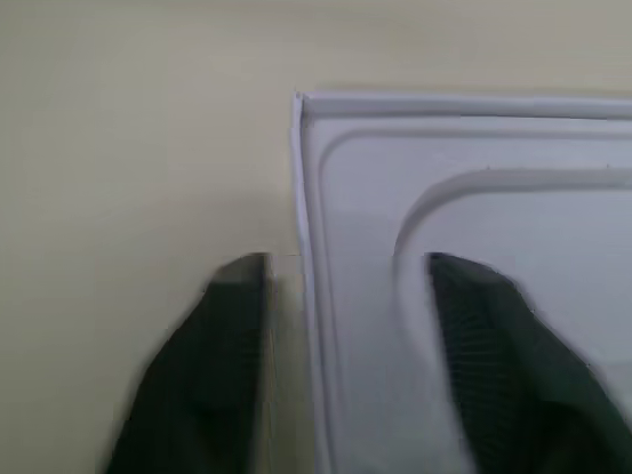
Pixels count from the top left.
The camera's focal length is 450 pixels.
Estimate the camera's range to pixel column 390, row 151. 11.9 cm
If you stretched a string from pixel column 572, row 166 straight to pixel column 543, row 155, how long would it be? 1.0 cm
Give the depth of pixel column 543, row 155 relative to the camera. 13.3 cm
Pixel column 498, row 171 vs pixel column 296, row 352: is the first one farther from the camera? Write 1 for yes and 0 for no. 1
